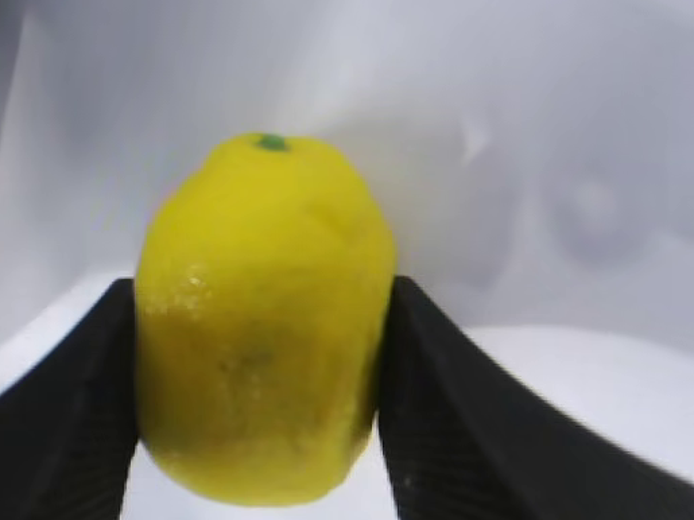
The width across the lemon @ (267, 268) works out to 39 millimeters.
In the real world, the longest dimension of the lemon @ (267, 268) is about 62 millimeters.
